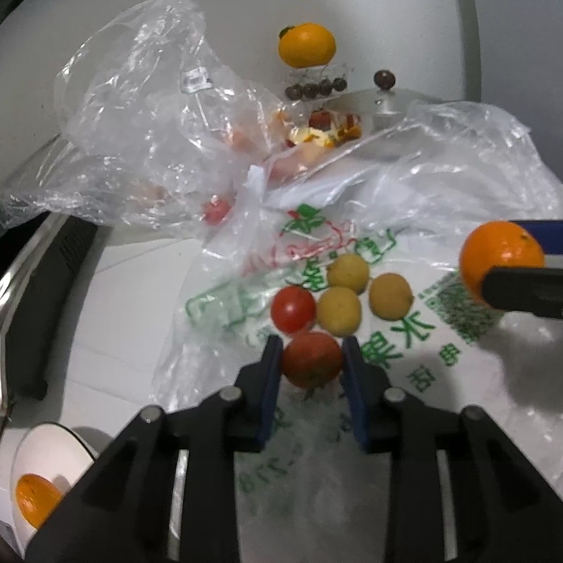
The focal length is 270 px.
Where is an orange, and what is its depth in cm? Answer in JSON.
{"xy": [499, 243], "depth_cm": 9.2}
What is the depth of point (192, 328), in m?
0.157
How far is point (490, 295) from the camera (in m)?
0.091
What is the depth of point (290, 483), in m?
0.095
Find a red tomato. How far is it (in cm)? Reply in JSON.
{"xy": [293, 308], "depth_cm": 14.0}
